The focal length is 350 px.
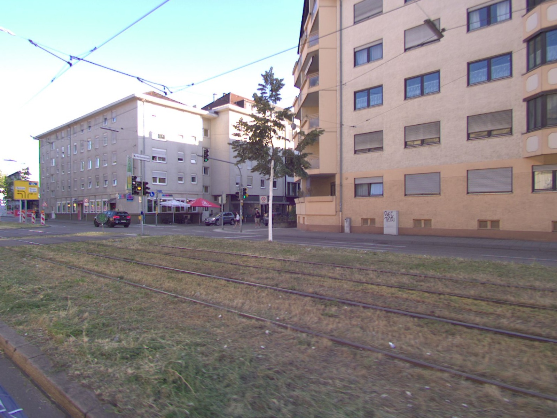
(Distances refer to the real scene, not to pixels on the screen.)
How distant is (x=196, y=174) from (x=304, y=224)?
25473 mm

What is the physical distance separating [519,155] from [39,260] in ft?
66.2

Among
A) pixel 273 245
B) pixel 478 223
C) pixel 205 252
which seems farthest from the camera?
pixel 478 223

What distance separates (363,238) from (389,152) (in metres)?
5.74

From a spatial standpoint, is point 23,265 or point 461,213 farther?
point 461,213

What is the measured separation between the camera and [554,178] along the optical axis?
54.5 feet

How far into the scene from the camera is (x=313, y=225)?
81.8ft

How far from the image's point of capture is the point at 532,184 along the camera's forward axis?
55.7 ft

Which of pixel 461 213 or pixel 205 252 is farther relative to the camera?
pixel 461 213

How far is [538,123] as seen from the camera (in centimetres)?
1638

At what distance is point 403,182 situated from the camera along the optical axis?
20828 mm

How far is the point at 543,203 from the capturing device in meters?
16.7

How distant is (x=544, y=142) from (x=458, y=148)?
3.71 m

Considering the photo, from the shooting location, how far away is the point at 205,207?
50066mm

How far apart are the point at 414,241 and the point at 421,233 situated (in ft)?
10.1

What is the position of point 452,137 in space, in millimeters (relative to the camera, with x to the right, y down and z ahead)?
(9346, -3730, 19139)

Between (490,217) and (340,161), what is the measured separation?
29.7 feet

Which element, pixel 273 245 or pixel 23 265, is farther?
pixel 273 245

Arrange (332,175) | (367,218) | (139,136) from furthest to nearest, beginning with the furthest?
1. (139,136)
2. (332,175)
3. (367,218)

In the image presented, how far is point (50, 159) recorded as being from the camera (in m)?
58.8

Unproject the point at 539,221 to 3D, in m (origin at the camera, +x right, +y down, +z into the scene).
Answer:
(12.15, 0.54, 16.79)

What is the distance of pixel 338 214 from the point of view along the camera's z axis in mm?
23594

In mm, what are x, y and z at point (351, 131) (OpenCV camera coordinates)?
(4727, -4920, 22973)
